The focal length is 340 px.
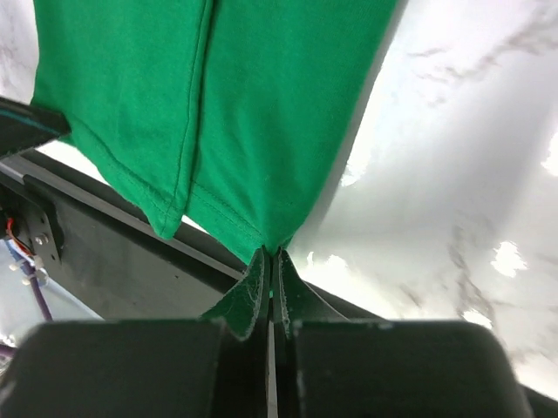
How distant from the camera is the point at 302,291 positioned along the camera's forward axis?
0.317 feet

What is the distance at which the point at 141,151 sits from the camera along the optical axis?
176 mm

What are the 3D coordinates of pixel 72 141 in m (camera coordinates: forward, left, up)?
(0.217, 0.132, 0.044)

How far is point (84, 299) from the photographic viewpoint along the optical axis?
323mm

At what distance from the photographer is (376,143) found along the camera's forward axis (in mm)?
119

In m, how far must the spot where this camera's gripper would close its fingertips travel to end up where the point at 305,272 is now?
0.022

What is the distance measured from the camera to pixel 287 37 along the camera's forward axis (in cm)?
11.6

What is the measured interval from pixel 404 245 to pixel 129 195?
0.152m

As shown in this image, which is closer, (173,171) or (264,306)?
(264,306)

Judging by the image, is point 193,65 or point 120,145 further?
point 120,145

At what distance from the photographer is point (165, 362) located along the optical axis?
31mm

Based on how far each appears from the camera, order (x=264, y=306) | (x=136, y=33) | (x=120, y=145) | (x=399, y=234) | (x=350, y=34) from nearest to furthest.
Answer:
(x=264, y=306) → (x=350, y=34) → (x=399, y=234) → (x=136, y=33) → (x=120, y=145)

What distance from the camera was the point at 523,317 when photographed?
114 millimetres

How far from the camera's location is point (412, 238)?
125mm

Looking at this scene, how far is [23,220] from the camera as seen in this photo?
320mm

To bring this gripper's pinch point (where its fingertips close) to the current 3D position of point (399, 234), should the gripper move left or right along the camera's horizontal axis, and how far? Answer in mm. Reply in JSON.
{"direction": "right", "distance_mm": 48}

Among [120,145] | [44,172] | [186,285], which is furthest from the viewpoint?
[44,172]

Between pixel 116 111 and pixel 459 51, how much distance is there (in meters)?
0.163

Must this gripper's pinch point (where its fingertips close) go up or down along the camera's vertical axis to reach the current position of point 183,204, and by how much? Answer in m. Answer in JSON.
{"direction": "up", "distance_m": 0.024}

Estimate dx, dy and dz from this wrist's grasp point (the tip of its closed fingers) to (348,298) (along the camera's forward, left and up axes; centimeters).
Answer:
(0.4, -3.4, -1.9)

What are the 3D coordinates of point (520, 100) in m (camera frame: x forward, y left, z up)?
(0.093, -0.067, 0.030)

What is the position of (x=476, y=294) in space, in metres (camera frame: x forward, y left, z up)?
(0.120, -0.071, -0.030)

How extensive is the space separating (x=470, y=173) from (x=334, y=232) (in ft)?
0.184

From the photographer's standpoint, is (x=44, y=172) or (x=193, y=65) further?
(x=44, y=172)

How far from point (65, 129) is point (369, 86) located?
19.0 centimetres

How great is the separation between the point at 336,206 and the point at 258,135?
0.139 feet
